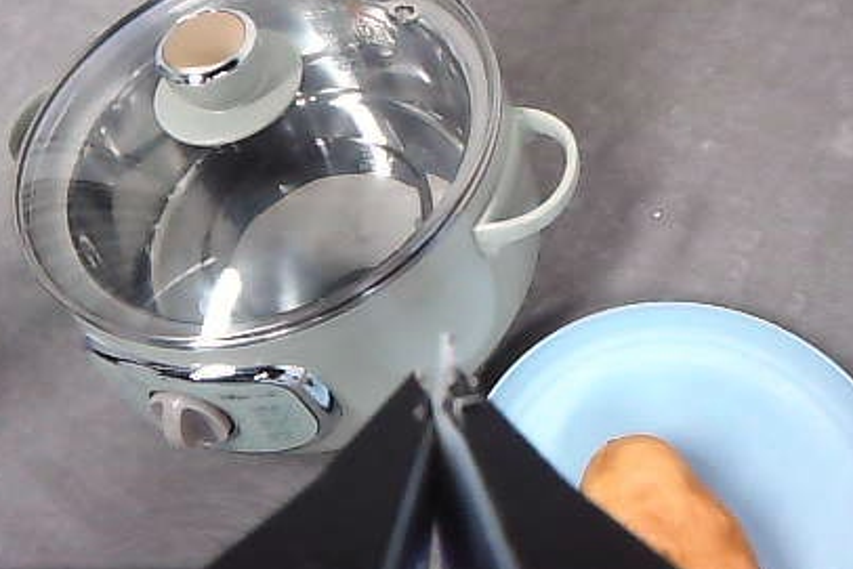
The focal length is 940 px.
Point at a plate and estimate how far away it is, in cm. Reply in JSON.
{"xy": [774, 425], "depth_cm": 45.0}
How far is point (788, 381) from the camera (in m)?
0.453
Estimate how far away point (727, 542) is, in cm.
38.1
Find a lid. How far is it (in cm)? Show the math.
Pixel: (276, 87)
Edge pixels: (31, 261), (484, 35)
Size in pixels = sqrt((484 - 31)^2 + (261 - 35)^2) = 506 px
Actual size ≈ 23.9 cm
Depth = focal length * actual size / size in pixels = 940 * 23.9 / 506 = 44.4 cm
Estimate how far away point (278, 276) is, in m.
0.548
